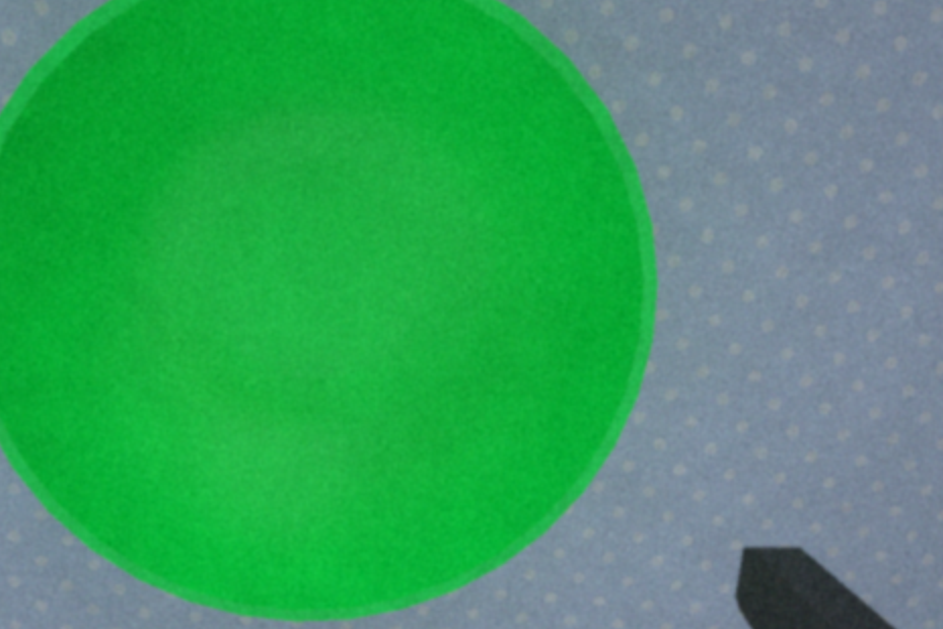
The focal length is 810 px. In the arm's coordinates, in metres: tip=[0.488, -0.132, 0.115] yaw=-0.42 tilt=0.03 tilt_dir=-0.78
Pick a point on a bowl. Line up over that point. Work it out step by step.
Bowl: pixel (305, 283)
Going straight down, the gripper lands at: (343, 336)
Offset right in the picture ≈ -0.010 m
Offset up in the picture ≈ 0.015 m
Picture right, in the arm's axes = (cos(yaw), sin(yaw)) = (cos(-0.42), sin(-0.42)) = (0.913, -0.408)
Picture up, in the arm's axes = (-sin(yaw), cos(yaw)) = (0.408, 0.913)
Move = offset right × picture right + offset up × picture up = -0.010 × (0.913, -0.408) + 0.015 × (0.408, 0.913) = (-0.003, 0.018) m
Target = tip + move = (0.488, -0.132) + (-0.003, 0.018) = (0.485, -0.114) m
Length of the move = √((-0.003)² + 0.018²) = 0.018 m
Lined up already (within 0.02 m)? 0.018 < 0.02, so yes
